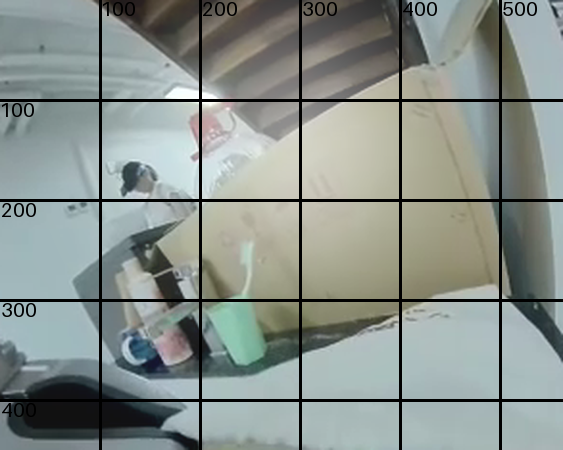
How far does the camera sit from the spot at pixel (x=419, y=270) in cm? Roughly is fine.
34 cm
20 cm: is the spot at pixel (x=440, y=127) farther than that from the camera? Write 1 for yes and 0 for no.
1
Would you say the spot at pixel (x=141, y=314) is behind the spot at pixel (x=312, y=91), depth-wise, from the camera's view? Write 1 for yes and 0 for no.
0
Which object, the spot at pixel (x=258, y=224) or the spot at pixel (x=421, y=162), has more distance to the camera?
The spot at pixel (x=258, y=224)
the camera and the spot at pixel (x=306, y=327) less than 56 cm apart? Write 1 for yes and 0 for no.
1
